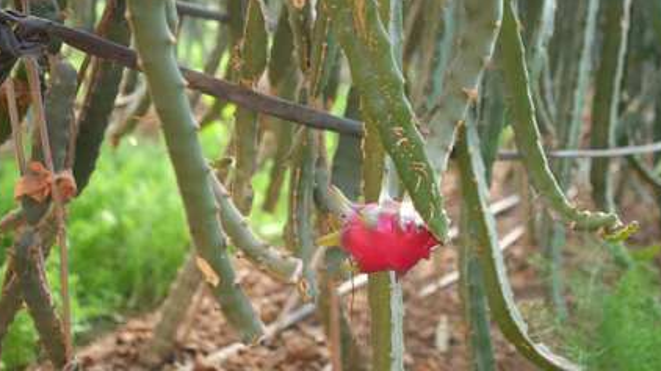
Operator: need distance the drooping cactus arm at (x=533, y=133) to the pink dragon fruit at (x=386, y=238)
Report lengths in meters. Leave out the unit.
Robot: 0.34
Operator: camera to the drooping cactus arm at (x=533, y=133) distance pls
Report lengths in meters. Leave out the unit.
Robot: 1.81
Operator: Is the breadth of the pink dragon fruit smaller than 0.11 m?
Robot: Yes.
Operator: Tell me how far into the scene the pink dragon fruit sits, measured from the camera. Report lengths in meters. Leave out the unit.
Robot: 1.53
